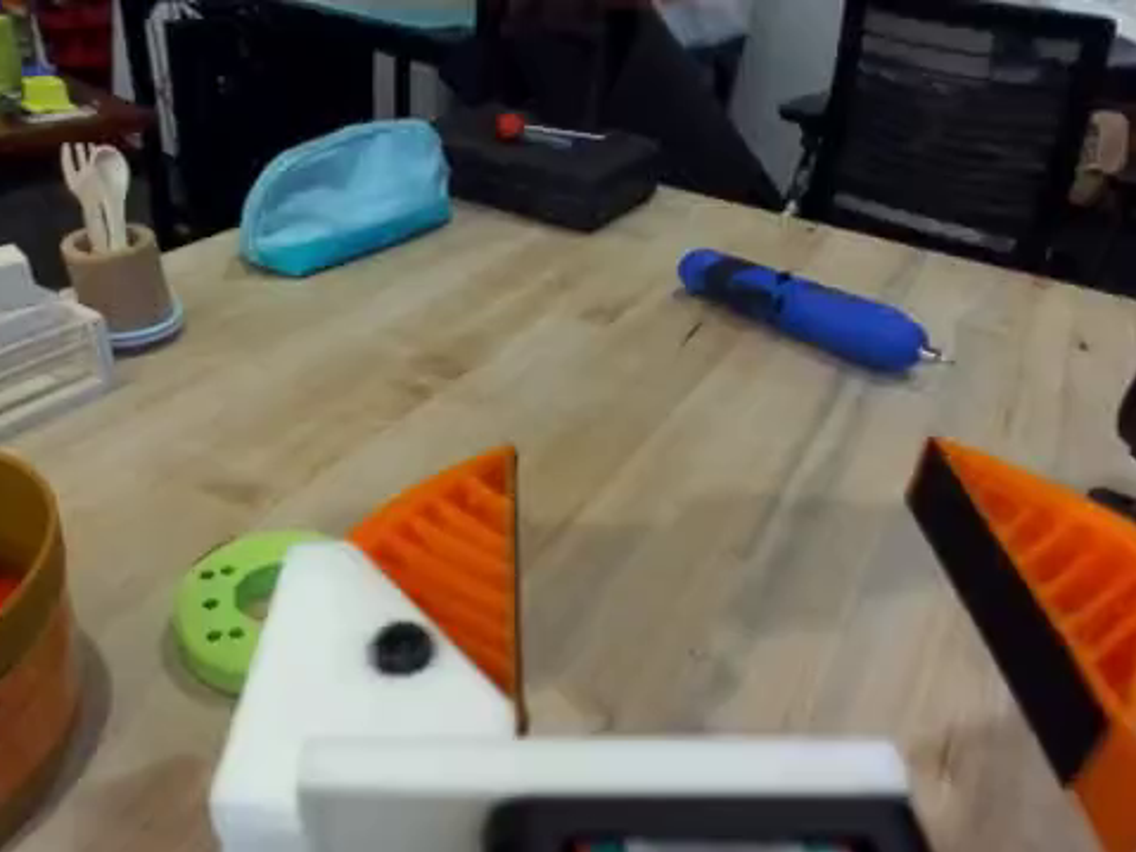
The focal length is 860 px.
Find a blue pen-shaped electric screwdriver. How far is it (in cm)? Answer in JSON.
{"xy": [838, 321], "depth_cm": 63.7}
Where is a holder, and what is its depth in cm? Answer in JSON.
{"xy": [122, 288], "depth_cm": 56.8}
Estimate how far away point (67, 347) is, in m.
0.521
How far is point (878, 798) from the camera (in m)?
0.114
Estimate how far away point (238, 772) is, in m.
0.131
